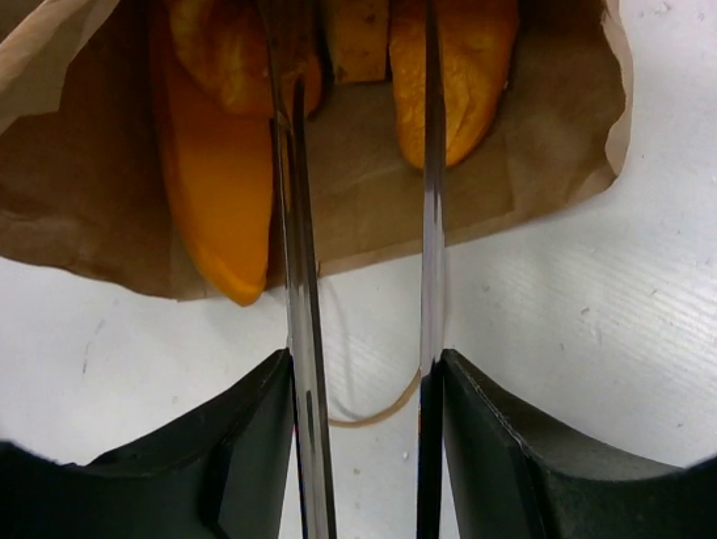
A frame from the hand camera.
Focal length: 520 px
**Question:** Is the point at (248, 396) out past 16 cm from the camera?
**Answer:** no

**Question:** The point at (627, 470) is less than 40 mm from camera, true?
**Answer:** no

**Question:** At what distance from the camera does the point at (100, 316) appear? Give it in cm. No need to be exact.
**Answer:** 38 cm

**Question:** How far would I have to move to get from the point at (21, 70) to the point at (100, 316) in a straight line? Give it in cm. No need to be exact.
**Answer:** 30 cm

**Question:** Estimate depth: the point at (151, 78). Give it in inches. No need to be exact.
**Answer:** 10 in

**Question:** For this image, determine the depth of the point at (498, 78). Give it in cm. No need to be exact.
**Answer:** 23 cm

